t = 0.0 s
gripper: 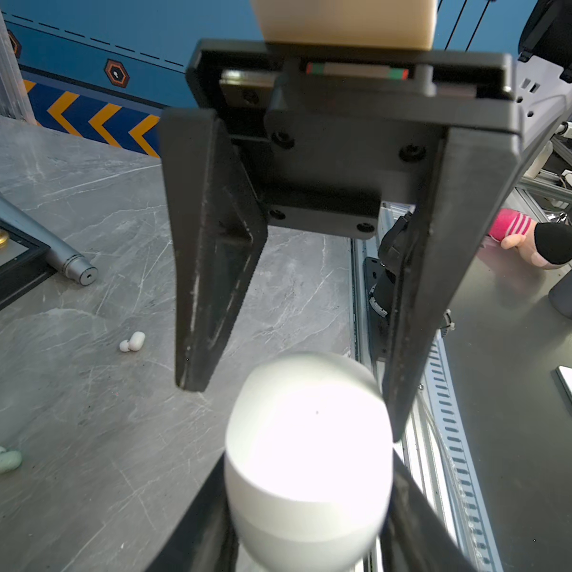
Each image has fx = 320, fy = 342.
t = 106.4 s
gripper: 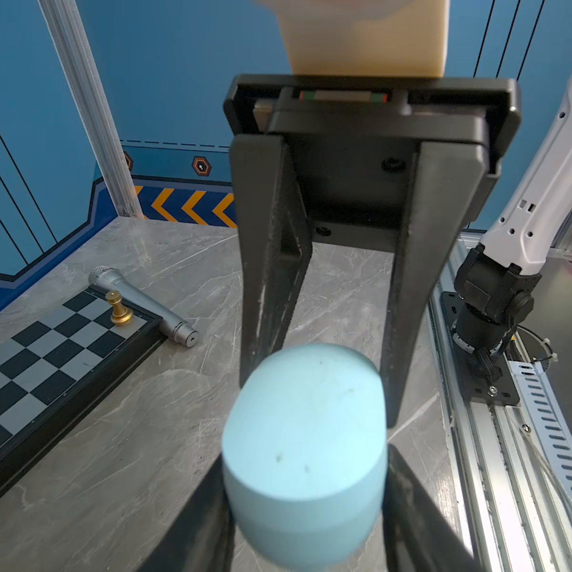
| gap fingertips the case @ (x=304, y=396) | 26 mm. |
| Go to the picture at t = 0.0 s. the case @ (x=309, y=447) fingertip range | 31 mm. |
